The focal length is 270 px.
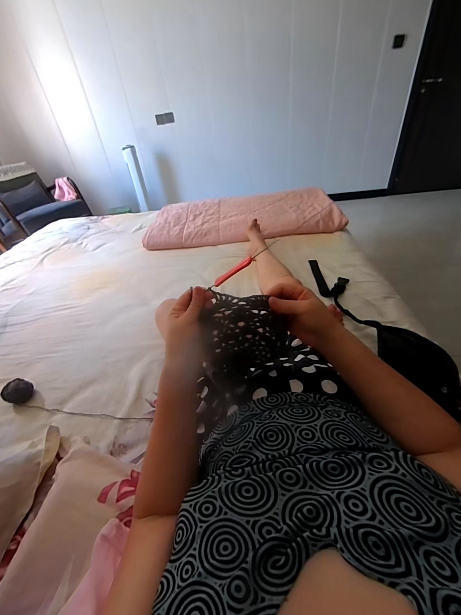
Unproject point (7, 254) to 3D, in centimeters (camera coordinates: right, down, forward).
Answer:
(-114.0, -27.3, 135.7)

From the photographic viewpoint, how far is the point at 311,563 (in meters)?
0.200

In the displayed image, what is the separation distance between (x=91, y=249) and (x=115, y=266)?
26.9cm

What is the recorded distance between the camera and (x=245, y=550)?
0.704 feet

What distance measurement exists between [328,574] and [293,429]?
131 millimetres

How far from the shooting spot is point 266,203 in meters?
1.435

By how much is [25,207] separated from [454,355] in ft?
11.656

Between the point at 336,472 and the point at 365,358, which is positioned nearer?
the point at 336,472

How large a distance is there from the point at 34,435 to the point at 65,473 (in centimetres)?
21.4

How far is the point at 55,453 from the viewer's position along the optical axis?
52.1cm

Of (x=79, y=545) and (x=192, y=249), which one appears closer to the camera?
(x=79, y=545)

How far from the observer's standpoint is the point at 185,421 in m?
0.360

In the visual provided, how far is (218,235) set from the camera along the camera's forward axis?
1242 millimetres

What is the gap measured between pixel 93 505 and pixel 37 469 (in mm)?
190

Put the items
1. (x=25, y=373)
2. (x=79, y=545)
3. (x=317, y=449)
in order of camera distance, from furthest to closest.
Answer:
1. (x=25, y=373)
2. (x=79, y=545)
3. (x=317, y=449)

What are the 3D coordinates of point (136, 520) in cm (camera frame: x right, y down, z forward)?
(-11.1, 25.2, 31.4)

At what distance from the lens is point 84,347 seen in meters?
0.798

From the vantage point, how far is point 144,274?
43.32 inches

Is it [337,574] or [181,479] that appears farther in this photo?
[181,479]

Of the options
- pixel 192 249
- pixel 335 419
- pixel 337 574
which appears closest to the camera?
pixel 337 574

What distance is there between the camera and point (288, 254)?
105.0 centimetres

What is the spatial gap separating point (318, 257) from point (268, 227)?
29.5 centimetres

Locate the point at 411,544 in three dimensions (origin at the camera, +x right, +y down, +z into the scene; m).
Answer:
(0.128, 0.168, 0.188)
